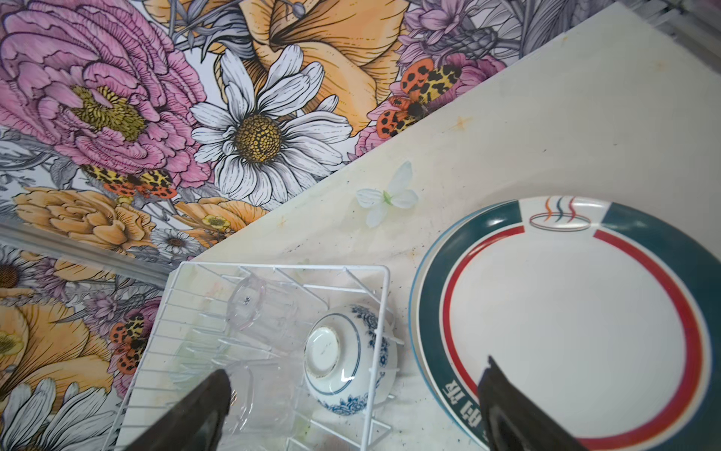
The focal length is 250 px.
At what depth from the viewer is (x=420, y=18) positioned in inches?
12.87

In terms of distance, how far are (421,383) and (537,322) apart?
5.04 inches

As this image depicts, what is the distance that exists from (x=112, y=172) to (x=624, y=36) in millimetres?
816

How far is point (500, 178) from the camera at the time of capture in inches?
12.01

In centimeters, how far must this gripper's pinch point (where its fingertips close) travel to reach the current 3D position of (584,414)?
19.2

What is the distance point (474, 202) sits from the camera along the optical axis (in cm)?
31.4

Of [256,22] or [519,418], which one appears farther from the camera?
[256,22]

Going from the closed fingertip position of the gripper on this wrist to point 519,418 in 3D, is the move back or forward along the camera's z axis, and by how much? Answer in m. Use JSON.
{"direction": "back", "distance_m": 0.025}

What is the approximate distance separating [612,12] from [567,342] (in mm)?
378

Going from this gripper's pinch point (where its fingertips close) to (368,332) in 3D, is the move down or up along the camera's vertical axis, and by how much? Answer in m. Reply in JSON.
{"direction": "down", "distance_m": 0.040}

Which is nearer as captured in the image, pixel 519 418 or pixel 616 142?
pixel 519 418

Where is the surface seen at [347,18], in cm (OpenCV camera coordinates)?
(-0.7, -26.4, 32.2)

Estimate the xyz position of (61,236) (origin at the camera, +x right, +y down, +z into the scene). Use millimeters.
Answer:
(-752, -9, 650)

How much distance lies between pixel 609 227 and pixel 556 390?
0.406 ft

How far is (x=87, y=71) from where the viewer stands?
354mm

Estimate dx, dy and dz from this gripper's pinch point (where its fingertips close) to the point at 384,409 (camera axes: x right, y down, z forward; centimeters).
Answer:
(3.6, 12.7, 18.8)

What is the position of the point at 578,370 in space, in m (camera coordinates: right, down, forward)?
(0.168, 0.091, 0.187)

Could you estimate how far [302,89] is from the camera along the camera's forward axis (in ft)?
1.279

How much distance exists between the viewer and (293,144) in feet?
1.542

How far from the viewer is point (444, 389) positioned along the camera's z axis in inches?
8.39

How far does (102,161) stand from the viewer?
47.8 cm

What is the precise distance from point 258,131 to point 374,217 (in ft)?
0.823

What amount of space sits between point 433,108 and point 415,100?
0.037 m

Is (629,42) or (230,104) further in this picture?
(230,104)

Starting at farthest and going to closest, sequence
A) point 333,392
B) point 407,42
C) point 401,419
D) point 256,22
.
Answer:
point 407,42, point 256,22, point 401,419, point 333,392

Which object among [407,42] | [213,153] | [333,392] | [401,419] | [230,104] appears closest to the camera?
[333,392]

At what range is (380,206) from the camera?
1.310ft
